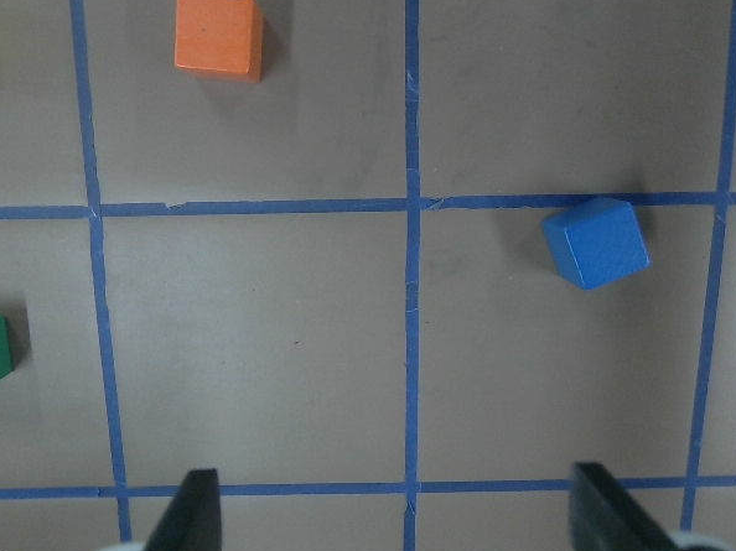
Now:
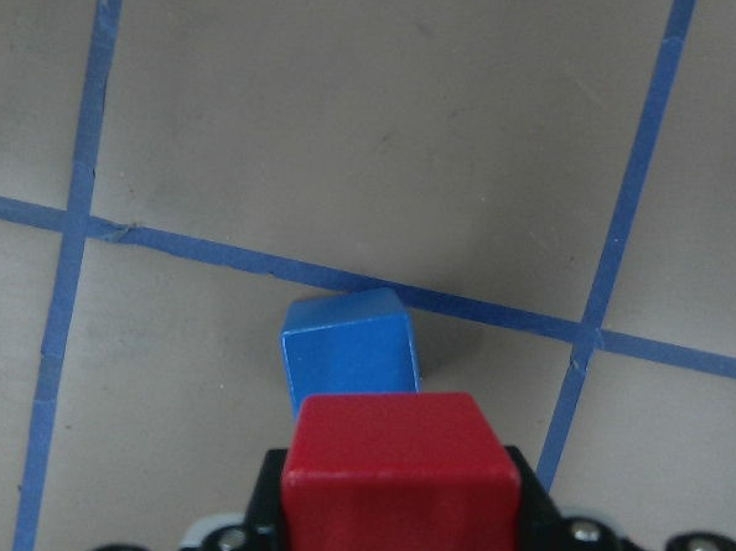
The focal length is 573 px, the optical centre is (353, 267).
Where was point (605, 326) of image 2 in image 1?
[731, 189]
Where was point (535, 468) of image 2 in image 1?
[706, 286]
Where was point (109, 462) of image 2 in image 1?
[453, 338]
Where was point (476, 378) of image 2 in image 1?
[660, 239]
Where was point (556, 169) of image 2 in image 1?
[683, 103]
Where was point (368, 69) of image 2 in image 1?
[563, 75]
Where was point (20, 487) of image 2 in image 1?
[405, 364]
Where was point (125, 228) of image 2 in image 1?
[441, 199]
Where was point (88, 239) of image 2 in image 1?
[422, 211]
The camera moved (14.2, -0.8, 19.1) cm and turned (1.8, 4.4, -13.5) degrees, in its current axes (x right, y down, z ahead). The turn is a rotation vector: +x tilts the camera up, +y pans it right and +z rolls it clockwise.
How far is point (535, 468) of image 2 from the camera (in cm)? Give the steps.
Match in image 1: (706, 286)
Lens distortion: small
Without the rotation = (706, 286) rotated by (-1.8, -4.4, 13.5) degrees = (634, 377)
Disparity in x = 634 - 535 = 99 px
Pixels from centre = 634 - 353 = 281 px
Depth = (focal length * move right - pixels from centre * move ahead) / disparity = (573 * 14.2 - 281 * 19.1) / 99 = (8136.6 - 5367.1) / 99 = 2769.5 / 99 = 28.0 cm
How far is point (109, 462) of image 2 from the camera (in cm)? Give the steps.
Match in image 1: (453, 338)
Lens distortion: small
Without the rotation = (453, 338) rotated by (-1.8, -4.4, 13.5) degrees = (388, 372)
Disparity in x = 388 - 109 = 279 px
Pixels from centre = 388 - 353 = 35 px
Depth = (focal length * move right - pixels from centre * move ahead) / disparity = (573 * 14.2 - 35 * 19.1) / 279 = (8136.6 - 668.5) / 279 = 7468.1 / 279 = 26.8 cm
